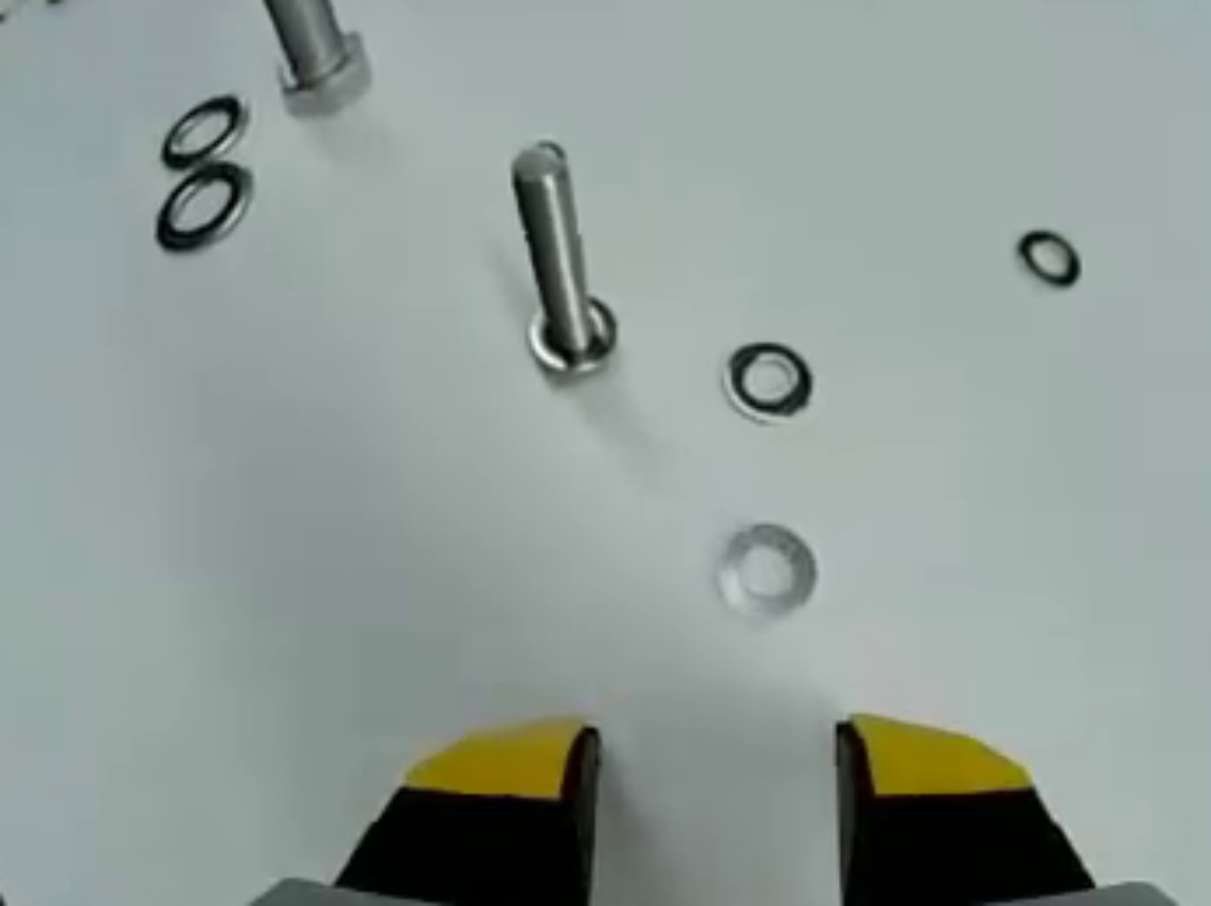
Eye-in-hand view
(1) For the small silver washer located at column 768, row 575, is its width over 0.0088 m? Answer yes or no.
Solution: yes
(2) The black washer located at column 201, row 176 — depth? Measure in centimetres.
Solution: Roughly 19.4 cm from the viewpoint.
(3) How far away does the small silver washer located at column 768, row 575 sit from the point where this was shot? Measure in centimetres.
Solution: It's roughly 14.4 cm from the lens.
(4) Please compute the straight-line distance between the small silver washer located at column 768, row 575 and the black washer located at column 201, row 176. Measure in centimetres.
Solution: 20.9 cm or so.
